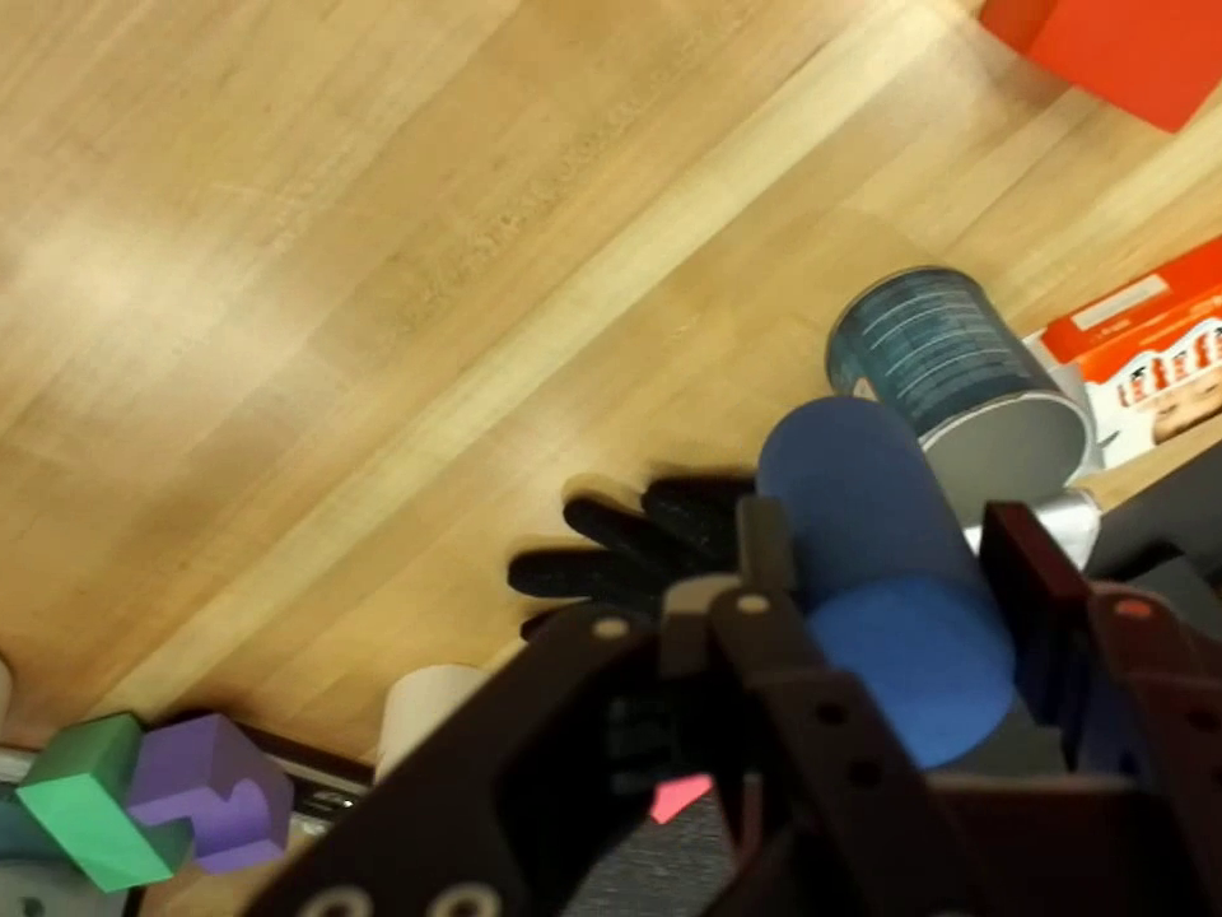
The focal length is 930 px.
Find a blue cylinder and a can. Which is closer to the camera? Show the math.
Blue cylinder: at (905, 622), depth ~ 13.6 cm
Can: at (928, 354), depth ~ 34.2 cm
Compare the depths: 13.6 < 34.2
Closer: blue cylinder
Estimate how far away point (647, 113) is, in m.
0.312
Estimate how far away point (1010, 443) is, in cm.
35.6
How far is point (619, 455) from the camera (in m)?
0.414
